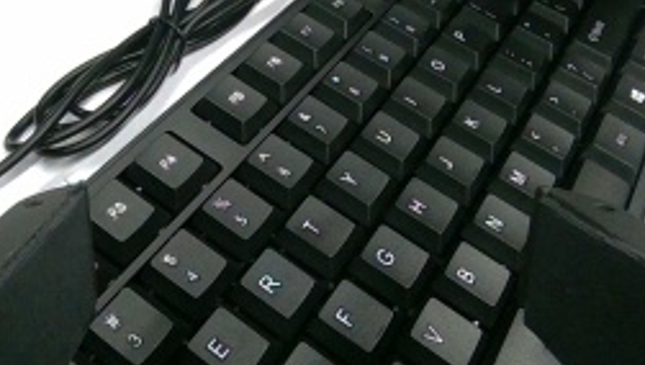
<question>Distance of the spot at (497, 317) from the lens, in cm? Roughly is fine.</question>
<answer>14 centimeters</answer>
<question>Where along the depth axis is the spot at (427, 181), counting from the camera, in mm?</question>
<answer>160 millimeters</answer>
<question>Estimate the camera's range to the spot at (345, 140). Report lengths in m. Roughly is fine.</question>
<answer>0.16 meters</answer>
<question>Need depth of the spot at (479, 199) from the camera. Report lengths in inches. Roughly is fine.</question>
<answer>6 inches</answer>
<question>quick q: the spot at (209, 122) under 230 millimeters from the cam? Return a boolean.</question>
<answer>true</answer>
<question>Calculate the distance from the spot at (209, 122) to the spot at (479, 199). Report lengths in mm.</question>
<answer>80 millimeters</answer>
